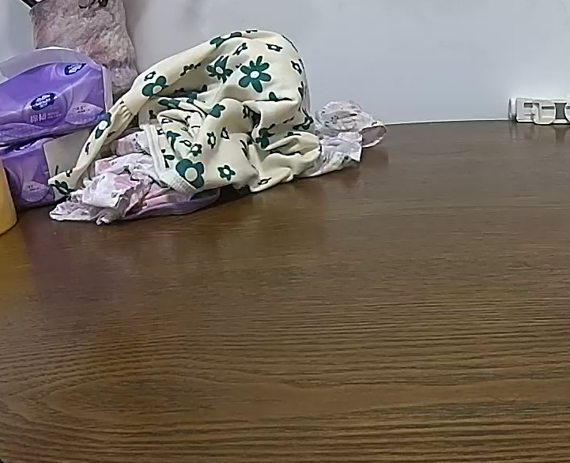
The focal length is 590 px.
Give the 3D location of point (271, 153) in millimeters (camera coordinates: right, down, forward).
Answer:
(-13, -70, 528)

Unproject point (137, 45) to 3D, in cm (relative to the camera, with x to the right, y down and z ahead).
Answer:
(-21.5, -27.0, 79.8)

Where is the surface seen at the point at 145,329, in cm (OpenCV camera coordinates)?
(-7.8, 5.1, 31.5)

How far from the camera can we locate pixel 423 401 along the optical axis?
21.8 cm

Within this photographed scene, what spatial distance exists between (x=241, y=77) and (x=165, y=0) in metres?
0.326

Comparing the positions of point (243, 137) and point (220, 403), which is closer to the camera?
point (220, 403)

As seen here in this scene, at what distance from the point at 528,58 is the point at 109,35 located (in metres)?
0.524

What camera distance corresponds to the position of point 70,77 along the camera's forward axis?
612mm

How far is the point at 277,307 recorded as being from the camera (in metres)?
0.311

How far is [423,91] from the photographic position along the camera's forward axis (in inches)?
28.91

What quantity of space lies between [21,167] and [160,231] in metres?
0.254

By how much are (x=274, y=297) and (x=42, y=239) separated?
300mm

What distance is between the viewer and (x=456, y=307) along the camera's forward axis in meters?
0.281

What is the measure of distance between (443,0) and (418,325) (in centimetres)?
55.2

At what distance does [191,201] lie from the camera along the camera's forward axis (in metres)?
0.492

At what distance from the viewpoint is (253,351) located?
10.82 inches

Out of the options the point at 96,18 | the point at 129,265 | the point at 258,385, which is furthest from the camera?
the point at 96,18

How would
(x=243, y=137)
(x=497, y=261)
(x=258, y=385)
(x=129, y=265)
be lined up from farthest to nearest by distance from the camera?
(x=243, y=137) → (x=129, y=265) → (x=497, y=261) → (x=258, y=385)

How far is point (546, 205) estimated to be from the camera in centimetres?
40.2

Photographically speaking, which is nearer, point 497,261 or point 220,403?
point 220,403

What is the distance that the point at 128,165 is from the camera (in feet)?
1.756

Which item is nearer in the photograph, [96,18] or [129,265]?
[129,265]

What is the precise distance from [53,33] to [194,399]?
1.974ft
